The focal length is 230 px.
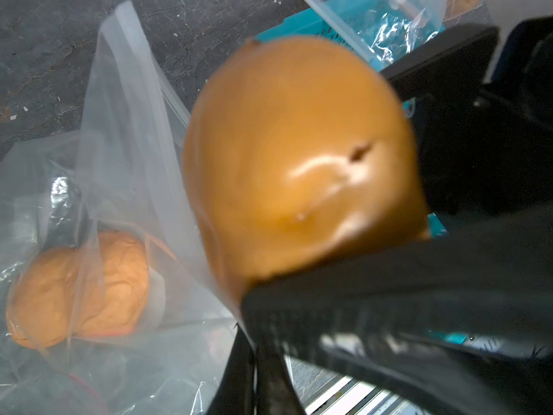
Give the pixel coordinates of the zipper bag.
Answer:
[126, 144]

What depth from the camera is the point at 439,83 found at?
0.079 m

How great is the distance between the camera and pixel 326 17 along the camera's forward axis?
0.777 feet

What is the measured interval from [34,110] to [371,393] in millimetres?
537

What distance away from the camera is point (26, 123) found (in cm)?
22.7

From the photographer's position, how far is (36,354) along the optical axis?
21.5 cm

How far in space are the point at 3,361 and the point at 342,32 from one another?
0.460m

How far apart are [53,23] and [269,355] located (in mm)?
394

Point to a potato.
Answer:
[299,161]

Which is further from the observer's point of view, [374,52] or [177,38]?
[177,38]

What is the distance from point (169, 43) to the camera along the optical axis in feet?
0.935

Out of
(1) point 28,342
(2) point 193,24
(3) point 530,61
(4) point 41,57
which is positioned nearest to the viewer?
(3) point 530,61

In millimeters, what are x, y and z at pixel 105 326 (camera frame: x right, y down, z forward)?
(-164, 106, 210)

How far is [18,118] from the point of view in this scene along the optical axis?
0.225 meters

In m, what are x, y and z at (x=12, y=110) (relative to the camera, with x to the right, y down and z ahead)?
(-0.288, -0.098, 0.223)

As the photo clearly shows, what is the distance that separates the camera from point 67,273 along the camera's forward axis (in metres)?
0.203

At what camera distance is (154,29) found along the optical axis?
0.916 feet

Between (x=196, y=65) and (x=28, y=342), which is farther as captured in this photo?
(x=196, y=65)

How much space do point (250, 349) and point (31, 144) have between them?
1.045ft
